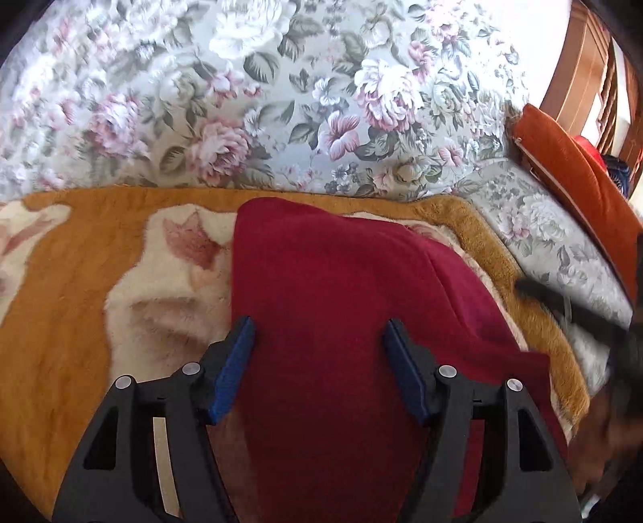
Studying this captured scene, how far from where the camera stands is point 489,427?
0.06 meters

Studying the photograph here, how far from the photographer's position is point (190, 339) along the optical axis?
13.8 cm

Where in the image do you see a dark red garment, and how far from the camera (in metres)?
[342, 290], 0.140 metres

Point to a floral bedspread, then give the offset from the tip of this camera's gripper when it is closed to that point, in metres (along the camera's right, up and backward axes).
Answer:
(281, 101), offset (-0.044, 0.233, -0.125)

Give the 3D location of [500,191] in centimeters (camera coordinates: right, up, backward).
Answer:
(31.3, 12.3, -32.9)

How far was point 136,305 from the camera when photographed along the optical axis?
0.465 ft

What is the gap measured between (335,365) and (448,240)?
0.884 feet

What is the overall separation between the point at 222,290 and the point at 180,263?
47mm

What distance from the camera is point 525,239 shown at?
27.2 centimetres

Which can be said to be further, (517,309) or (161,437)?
(517,309)

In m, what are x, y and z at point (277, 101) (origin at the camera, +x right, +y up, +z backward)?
(-0.050, 0.198, -0.253)

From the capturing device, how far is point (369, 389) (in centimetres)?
10.2

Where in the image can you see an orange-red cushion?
[571,173]

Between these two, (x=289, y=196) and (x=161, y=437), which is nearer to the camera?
(x=161, y=437)

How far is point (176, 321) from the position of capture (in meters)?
0.14

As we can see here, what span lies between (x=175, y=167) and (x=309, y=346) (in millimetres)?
272

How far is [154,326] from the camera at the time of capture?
0.446 ft

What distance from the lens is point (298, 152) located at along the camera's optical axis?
292 mm

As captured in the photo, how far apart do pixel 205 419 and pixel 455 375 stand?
0.08 meters

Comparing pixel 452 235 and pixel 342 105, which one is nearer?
pixel 342 105
